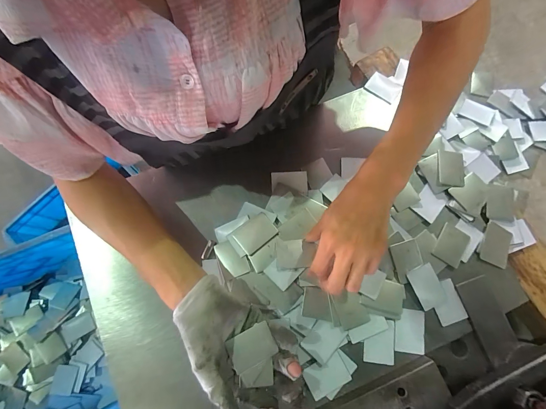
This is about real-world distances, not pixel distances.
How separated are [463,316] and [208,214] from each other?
13.24 inches

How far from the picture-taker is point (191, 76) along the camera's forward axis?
21.0 cm

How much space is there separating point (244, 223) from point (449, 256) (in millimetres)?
261

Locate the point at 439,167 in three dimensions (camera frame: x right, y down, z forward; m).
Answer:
(0.223, -0.050, 0.383)

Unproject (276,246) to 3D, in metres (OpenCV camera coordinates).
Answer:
(0.005, 0.052, 0.354)

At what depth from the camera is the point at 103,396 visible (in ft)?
1.729

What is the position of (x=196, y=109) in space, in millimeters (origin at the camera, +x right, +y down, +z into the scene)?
(-58, -72, 218)

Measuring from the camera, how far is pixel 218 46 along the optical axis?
0.649 ft

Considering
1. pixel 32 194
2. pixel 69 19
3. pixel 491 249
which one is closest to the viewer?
pixel 69 19

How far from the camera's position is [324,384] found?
1.054 ft

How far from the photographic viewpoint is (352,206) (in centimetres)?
27.8

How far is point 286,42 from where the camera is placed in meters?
0.215

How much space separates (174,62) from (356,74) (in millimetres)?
340

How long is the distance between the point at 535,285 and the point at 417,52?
0.322m

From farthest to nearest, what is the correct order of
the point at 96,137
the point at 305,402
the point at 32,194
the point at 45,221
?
the point at 32,194 > the point at 45,221 > the point at 305,402 > the point at 96,137

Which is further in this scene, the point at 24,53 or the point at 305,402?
the point at 305,402

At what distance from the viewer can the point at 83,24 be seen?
0.167 meters

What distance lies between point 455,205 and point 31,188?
5.246ft

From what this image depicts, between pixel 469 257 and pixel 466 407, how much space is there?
164mm

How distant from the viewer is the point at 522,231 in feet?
1.215

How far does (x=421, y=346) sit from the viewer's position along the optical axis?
0.331 metres

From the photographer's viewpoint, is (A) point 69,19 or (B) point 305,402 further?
(B) point 305,402

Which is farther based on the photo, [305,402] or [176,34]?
[305,402]
